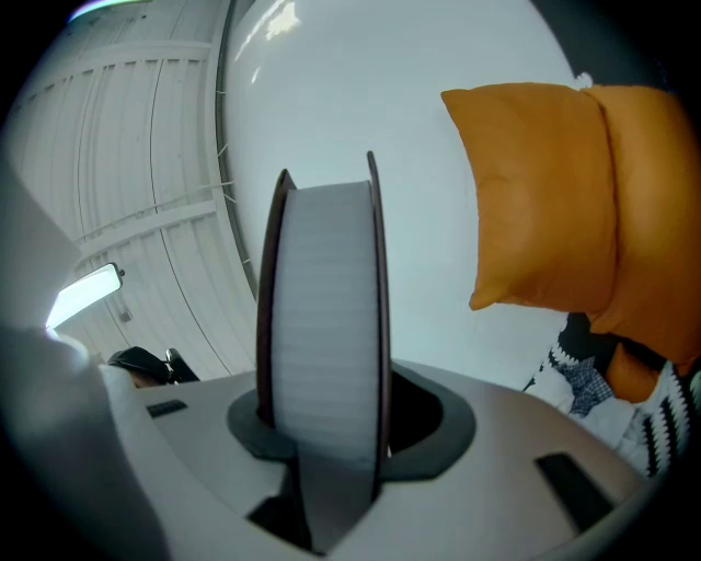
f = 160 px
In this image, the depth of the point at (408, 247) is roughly 51.2 centimeters.
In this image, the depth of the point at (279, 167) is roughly 71.0 centimeters.
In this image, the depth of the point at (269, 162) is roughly 73.9 centimeters.
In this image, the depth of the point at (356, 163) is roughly 49.3 centimeters.
